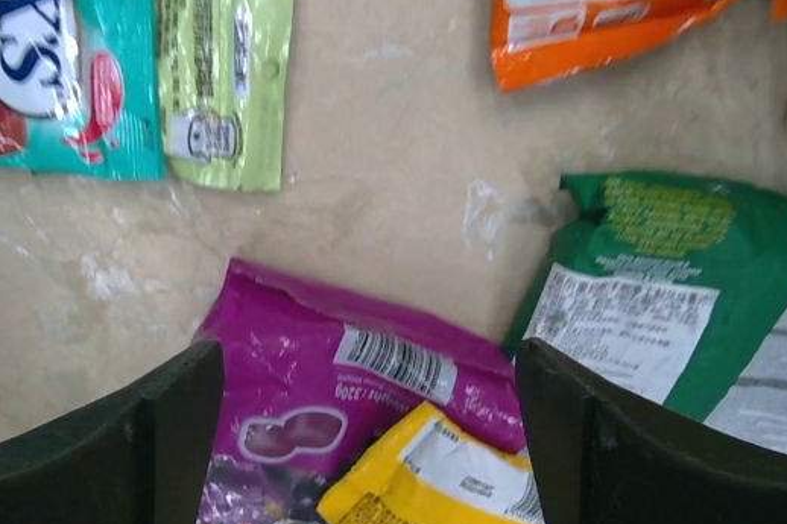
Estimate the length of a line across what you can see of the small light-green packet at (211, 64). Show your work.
Physical span ~ 4.6 cm
Endpoints: (158, 64), (286, 64)
Span in the image = 286 - 158 = 128 px
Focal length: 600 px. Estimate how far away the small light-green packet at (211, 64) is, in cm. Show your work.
Distance from the camera = focal length * physical span / span in the image = 600 * 4.6 / 128 = 21.6 cm
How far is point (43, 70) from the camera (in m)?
0.202
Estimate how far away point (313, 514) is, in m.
0.231
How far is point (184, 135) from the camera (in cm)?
22.5
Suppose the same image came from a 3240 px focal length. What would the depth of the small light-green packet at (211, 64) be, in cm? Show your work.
Distance from the camera = focal length * physical span / span in the image = 3240 * 4.6 / 128 = 116.4 cm
